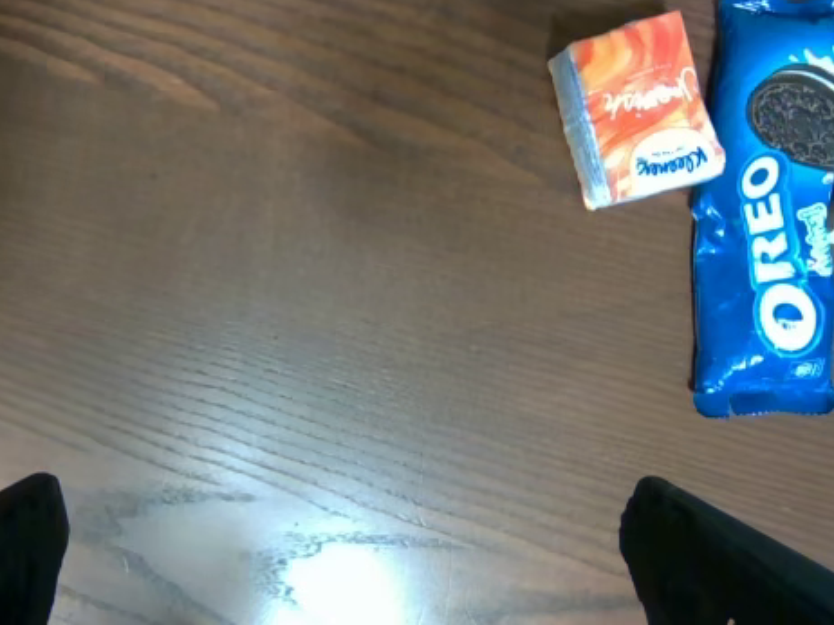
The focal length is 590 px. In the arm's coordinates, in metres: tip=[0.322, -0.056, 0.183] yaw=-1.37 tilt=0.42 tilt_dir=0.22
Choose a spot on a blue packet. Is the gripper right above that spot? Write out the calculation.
Blue packet: pixel (791, 40)
Where the gripper would land: (341, 356)
Gap right in the image ≈ 0.190 m
Gap up in the image ≈ 0.142 m
Image right, in the arm's axes = (cos(yaw), sin(yaw)) = (cos(-1.37), sin(-1.37)) = (0.199, -0.980)
Image up, in the arm's axes = (-sin(yaw), cos(yaw)) = (0.980, 0.199)
Move = gap right × image right + gap up × image up = 0.190 × (0.199, -0.980) + 0.142 × (0.980, 0.199) = (0.177, -0.158) m
Goal = tip + move = (0.322, -0.056) + (0.177, -0.158) = (0.499, -0.214) m
Distance to move = √(0.177² + (-0.158)²) = 0.237 m
Lined up (within 0.02 m)? 0.237 ≥ 0.02, so no
